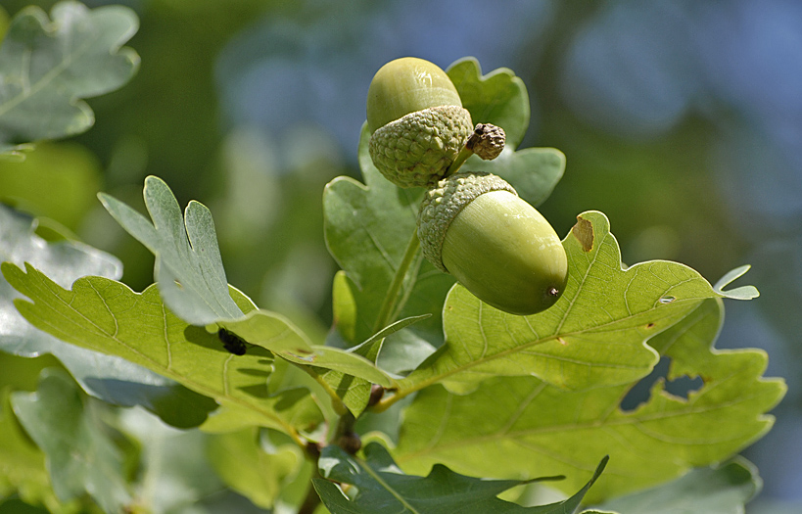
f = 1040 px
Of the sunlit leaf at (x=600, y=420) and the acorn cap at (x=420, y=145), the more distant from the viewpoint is the sunlit leaf.
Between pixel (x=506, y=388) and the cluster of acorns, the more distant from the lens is pixel (x=506, y=388).
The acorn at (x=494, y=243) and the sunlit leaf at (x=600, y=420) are 6.2 cm apart.
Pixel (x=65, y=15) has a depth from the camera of 22.8 cm.
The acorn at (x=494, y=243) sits 15.0 cm from the camera.
